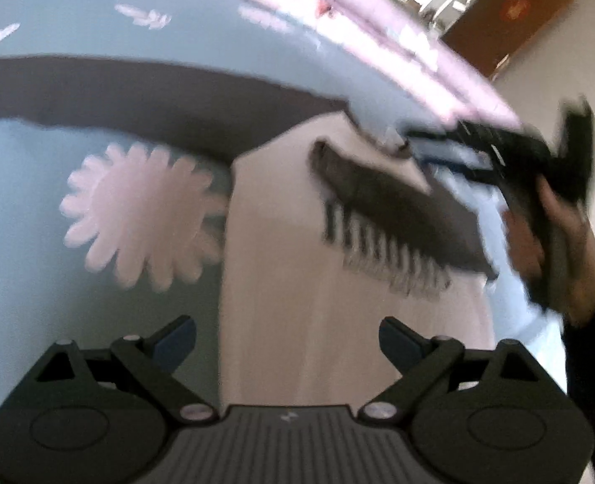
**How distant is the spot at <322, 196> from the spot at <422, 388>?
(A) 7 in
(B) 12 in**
(B) 12 in

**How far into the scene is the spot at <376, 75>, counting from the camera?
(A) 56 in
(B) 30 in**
(B) 30 in

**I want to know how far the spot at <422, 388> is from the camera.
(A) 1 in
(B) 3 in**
(B) 3 in

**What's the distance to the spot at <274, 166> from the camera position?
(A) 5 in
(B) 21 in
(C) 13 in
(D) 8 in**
(C) 13 in

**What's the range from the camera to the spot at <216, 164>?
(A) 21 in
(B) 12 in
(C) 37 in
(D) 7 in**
(B) 12 in

